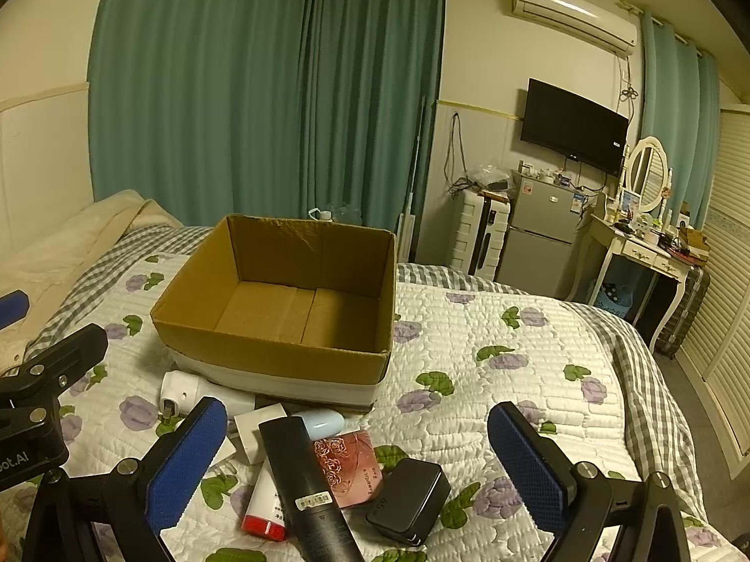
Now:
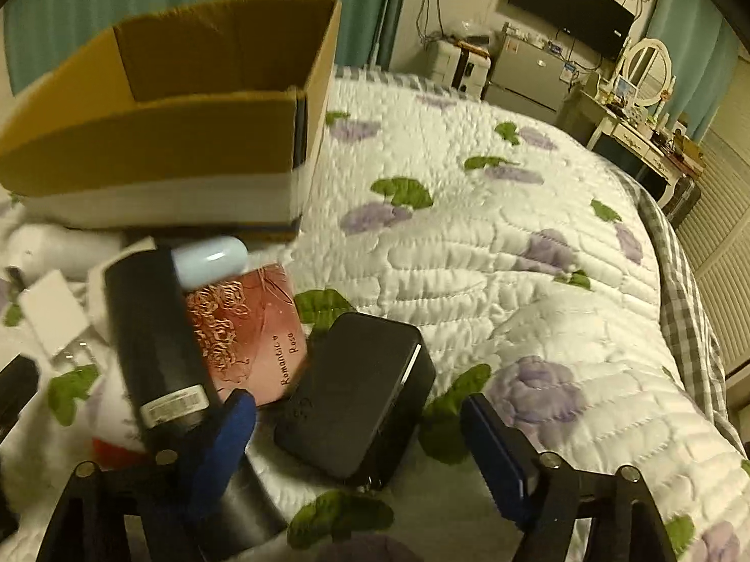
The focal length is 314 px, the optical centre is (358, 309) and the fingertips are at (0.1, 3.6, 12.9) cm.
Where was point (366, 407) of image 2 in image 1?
[415, 503]
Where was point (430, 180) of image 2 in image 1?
[453, 372]
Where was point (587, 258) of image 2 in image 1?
[552, 412]
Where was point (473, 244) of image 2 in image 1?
[474, 418]
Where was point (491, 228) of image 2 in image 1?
[485, 407]
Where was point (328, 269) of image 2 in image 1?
[393, 434]
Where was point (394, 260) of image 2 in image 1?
[430, 430]
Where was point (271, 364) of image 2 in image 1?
[362, 483]
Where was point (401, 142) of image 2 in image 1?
[435, 341]
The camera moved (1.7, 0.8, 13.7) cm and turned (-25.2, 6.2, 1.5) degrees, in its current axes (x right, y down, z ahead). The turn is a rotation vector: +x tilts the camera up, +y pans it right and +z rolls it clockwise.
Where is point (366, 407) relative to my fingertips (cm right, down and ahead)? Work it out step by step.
Match in image 1: (415, 503)
Lens distortion: too large to triangulate
Estimated depth: about 10.7 cm
Right of the camera: about 0.3 cm
Down from the camera: about 3.5 cm
Offset = (right, down, depth) - fingertips = (0.3, 3.5, 10.7) - (0.1, 3.6, 12.9) = (0.2, -0.1, -2.2) cm
Is that point where the fingertips would close? yes
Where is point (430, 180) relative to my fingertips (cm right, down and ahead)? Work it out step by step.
Match in image 1: (453, 372)
Lens distortion: too large to triangulate
Estimated depth: about 20.6 cm
Right of the camera: about 5.2 cm
Down from the camera: about -9.3 cm
Offset = (right, down, depth) - fingertips = (5.2, -9.3, 20.6) - (0.1, 3.6, 12.9) = (5.1, -12.9, 7.7) cm
Is that point where the fingertips would close? no
